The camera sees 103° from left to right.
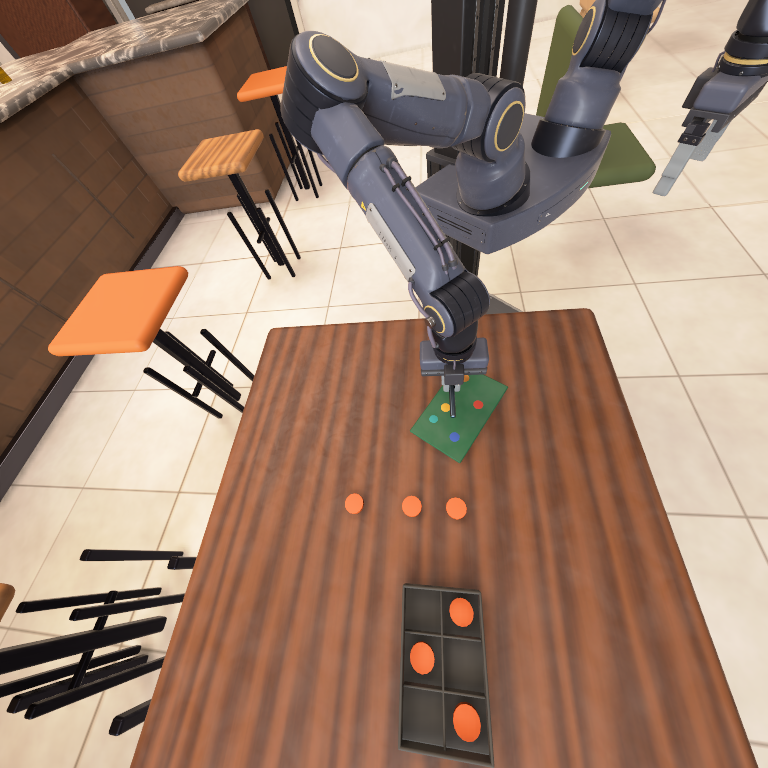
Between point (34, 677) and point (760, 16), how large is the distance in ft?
6.63

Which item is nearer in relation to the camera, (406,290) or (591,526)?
(591,526)

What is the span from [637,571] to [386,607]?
39.4 cm

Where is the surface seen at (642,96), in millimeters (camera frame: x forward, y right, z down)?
(2639, 2262, -2516)

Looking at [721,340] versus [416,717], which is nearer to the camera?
[416,717]

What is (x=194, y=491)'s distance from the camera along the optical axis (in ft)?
4.97

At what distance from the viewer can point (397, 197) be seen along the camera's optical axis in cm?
36.6

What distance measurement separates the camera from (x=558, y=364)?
654 millimetres

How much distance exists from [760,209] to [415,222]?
2.76 m

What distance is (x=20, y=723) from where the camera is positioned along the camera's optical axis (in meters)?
1.16

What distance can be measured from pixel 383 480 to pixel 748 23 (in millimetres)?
791

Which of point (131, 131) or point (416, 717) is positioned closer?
point (416, 717)

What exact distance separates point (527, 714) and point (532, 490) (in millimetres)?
298

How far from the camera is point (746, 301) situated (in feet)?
4.99

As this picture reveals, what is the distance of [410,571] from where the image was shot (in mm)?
512

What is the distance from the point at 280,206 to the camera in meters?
2.75

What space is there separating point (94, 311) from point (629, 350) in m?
2.28

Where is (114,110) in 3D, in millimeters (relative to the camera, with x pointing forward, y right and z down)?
(2254, -2014, -2044)

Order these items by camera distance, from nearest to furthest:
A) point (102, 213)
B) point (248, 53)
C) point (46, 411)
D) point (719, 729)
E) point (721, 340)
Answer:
1. point (719, 729)
2. point (721, 340)
3. point (46, 411)
4. point (102, 213)
5. point (248, 53)

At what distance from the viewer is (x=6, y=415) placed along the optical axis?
173.9cm

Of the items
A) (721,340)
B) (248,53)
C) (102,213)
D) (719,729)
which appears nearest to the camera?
(719,729)

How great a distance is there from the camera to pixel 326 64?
13.19 inches

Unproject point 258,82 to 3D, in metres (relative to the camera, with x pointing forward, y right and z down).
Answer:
(2.062, -0.858, -2.062)
